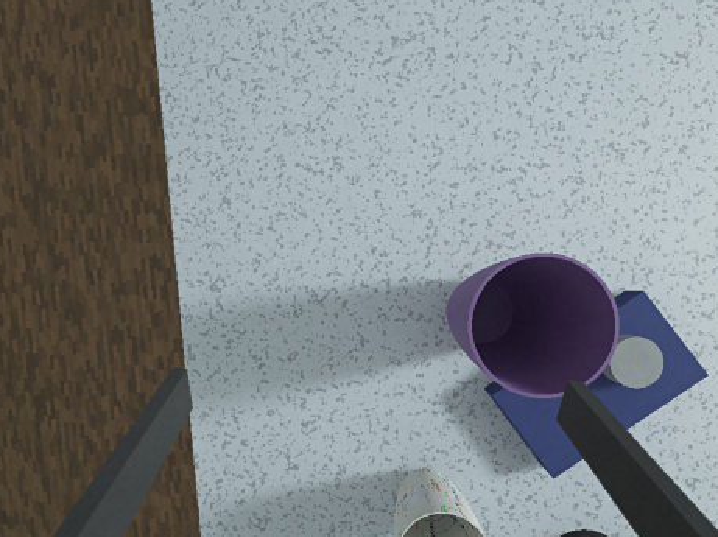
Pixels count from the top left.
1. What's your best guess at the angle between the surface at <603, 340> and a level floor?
~89 degrees
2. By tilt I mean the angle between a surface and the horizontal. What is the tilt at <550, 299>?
~84 degrees
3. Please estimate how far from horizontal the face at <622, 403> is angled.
~0 degrees
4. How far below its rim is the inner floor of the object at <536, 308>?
~152 millimeters
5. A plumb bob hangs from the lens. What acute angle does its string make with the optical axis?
~3 degrees
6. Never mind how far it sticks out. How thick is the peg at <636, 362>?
~48 millimeters
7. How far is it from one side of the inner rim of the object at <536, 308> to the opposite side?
~94 millimeters
